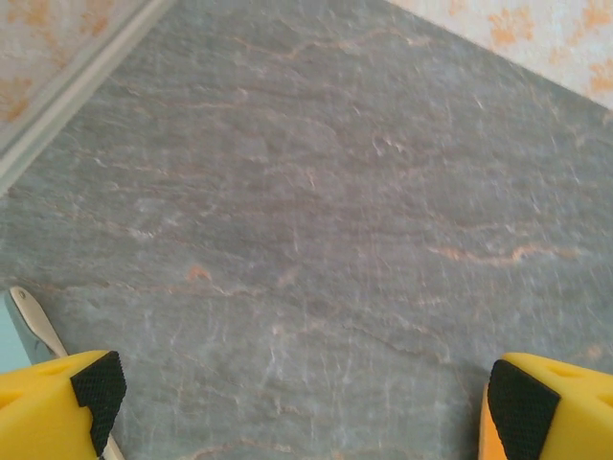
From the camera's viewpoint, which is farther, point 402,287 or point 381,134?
point 381,134

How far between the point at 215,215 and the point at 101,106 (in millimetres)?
155

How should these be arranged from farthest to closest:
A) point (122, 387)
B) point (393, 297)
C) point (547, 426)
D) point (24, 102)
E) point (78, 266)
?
point (24, 102)
point (393, 297)
point (78, 266)
point (122, 387)
point (547, 426)

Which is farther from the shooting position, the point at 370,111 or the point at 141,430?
the point at 370,111

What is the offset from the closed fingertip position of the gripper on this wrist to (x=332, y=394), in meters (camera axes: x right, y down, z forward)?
(0.024, 0.096, 0.207)

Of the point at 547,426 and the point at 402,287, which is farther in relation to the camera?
the point at 402,287

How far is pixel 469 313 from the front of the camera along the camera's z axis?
350 mm

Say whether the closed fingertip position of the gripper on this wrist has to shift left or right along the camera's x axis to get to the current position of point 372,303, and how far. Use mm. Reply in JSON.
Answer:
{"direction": "right", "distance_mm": 61}

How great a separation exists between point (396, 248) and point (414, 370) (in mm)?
110

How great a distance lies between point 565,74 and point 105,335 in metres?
0.60

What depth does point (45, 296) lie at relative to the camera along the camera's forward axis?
0.29 meters

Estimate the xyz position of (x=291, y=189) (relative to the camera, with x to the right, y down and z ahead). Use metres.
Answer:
(-0.010, -0.040, 0.362)

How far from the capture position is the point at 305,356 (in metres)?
0.31

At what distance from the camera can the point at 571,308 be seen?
14.72 inches

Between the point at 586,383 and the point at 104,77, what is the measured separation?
426 mm

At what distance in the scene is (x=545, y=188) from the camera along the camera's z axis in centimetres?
42.6

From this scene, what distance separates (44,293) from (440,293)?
333 mm

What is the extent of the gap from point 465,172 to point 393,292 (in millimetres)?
167

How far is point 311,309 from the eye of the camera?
1.058 feet

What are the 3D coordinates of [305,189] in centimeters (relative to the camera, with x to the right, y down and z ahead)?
(0.3, -4.0, 36.4)

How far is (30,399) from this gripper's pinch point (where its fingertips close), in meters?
0.06

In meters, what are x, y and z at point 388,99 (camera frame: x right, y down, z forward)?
(0.099, -0.150, 0.428)

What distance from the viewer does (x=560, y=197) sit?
42.5cm

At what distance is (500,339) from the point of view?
34.6 cm

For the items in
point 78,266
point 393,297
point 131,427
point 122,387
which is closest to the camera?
point 122,387

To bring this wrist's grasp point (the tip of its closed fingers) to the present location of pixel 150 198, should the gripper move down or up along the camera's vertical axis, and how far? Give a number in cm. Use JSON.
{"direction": "up", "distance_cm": 6.3}

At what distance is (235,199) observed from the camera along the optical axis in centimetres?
34.6
